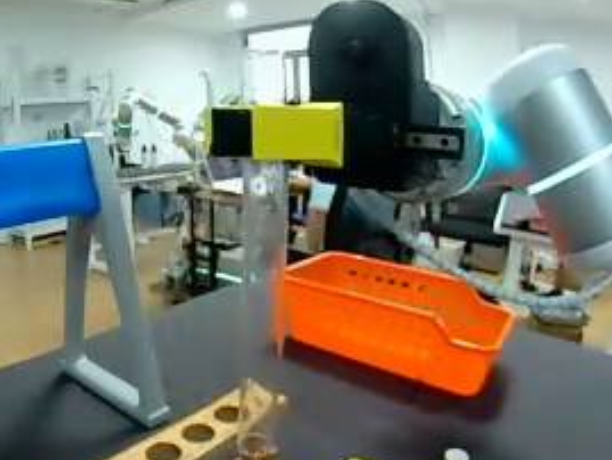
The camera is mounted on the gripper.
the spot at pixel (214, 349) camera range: 0.59 m.
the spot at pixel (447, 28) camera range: 4.93 m.
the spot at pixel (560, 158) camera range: 0.36 m.
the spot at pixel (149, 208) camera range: 4.88 m.
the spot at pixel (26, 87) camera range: 4.12 m.
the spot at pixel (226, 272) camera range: 2.86 m.
